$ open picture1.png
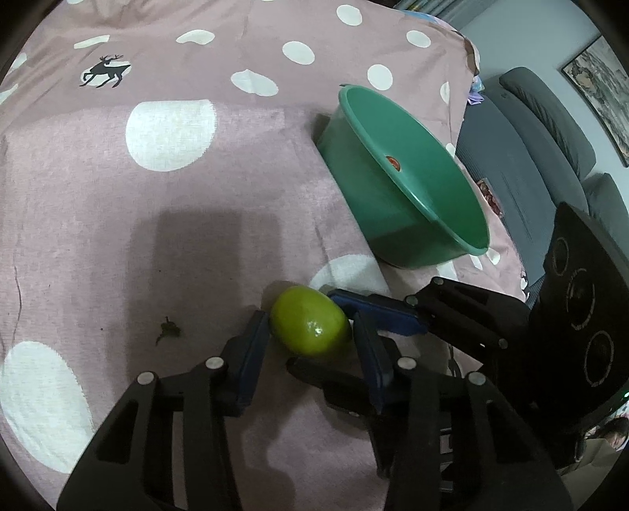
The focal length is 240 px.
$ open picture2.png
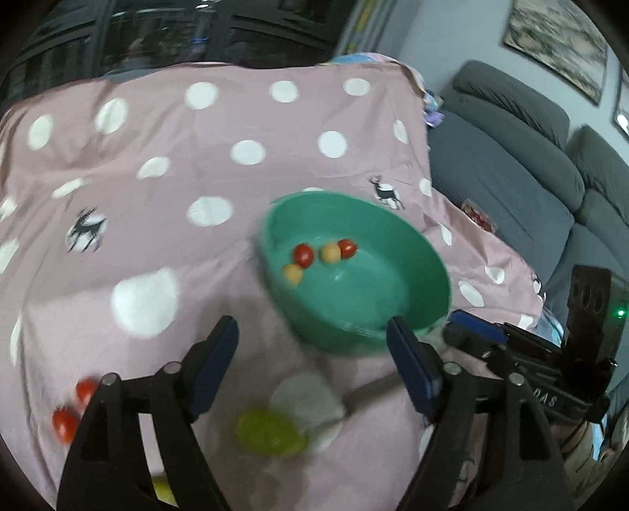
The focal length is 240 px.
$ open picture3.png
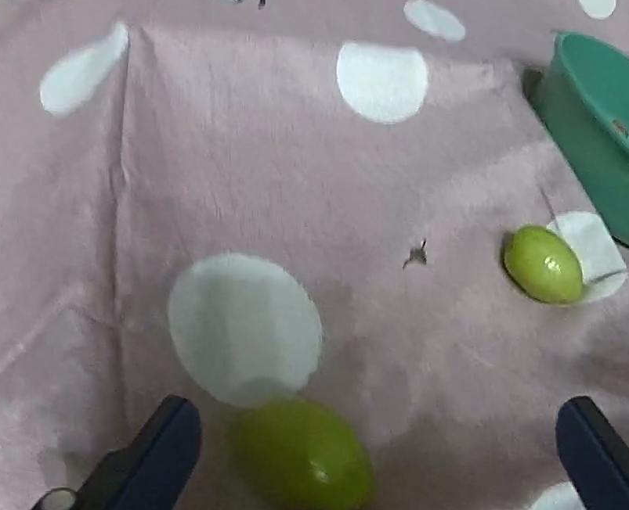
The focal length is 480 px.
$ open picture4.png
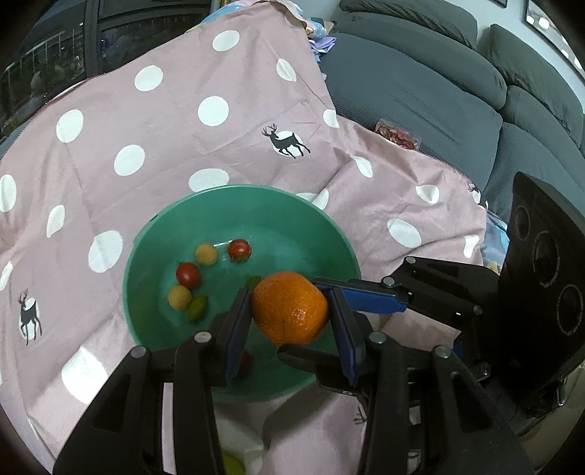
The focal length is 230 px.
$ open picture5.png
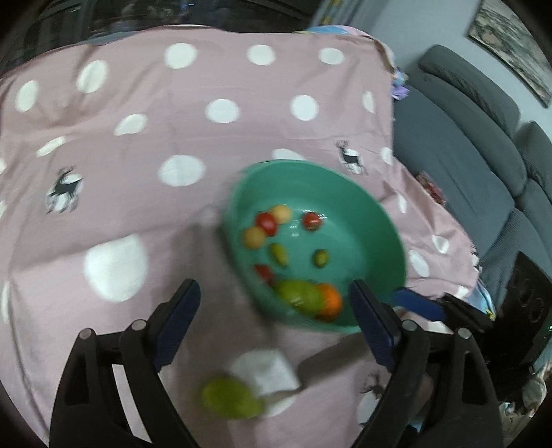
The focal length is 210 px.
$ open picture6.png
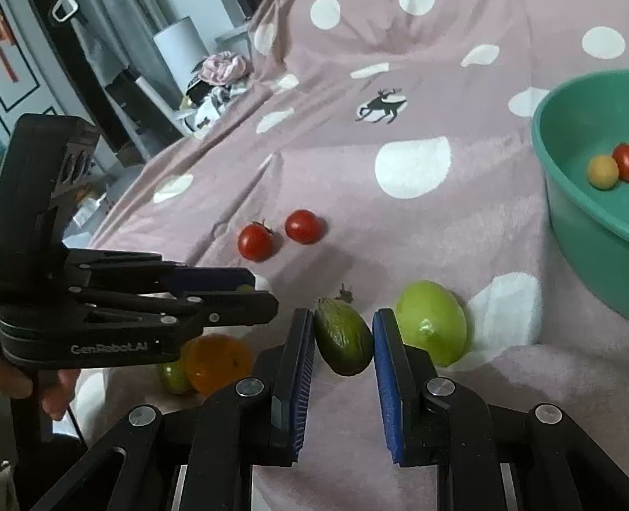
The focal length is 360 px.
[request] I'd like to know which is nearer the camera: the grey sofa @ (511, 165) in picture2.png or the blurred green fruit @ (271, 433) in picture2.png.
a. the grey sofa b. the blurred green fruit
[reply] b
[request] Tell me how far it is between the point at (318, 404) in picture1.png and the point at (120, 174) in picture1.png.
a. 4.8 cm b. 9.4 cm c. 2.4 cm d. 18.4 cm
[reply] d
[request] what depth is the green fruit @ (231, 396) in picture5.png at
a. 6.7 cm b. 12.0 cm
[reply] b
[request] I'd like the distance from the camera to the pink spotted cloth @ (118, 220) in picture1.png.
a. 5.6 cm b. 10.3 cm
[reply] b
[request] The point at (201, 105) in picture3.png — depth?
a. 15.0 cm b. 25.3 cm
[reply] b
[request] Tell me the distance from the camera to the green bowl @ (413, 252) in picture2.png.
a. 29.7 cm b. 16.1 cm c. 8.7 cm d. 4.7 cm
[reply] a
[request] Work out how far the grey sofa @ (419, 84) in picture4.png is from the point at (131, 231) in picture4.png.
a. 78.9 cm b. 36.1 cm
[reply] a
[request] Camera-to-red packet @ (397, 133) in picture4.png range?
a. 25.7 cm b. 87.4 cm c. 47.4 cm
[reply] c
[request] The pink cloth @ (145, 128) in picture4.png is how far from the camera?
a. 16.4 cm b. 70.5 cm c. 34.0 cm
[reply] c
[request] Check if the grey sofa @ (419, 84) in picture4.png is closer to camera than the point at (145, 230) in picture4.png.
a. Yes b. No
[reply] b
